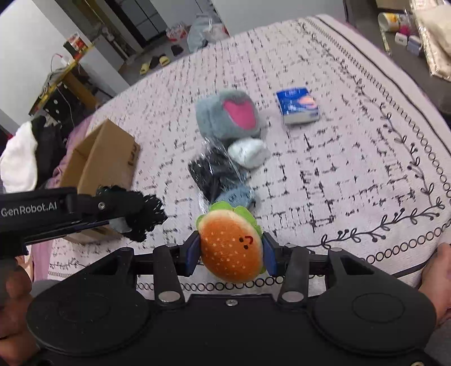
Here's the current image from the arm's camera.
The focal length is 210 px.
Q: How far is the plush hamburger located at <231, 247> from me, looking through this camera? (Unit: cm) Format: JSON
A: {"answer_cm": 12.0}
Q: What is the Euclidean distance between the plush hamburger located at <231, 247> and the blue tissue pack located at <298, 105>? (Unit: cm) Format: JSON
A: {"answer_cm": 22.3}
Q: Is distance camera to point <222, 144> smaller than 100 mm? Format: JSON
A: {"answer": false}
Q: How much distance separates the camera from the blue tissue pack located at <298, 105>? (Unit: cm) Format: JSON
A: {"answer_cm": 26.2}
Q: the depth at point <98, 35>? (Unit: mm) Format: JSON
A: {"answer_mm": 1906}
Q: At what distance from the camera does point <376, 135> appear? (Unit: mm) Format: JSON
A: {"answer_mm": 219}
